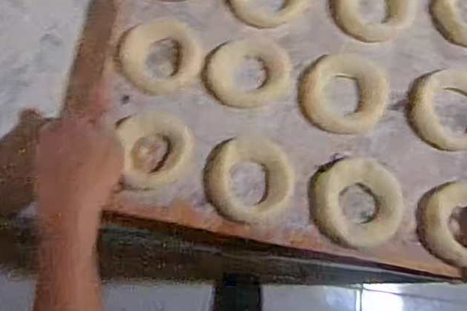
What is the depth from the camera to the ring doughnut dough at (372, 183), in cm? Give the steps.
Edges: (309, 202), (404, 202)
Actual span across the view ≈ 8.8 cm
Span in the image = 404 - 309 = 95 px
Focal length ≈ 550 px
Depth = focal length · actual span / span in the image = 550 · 8.8 / 95 = 50.9 cm
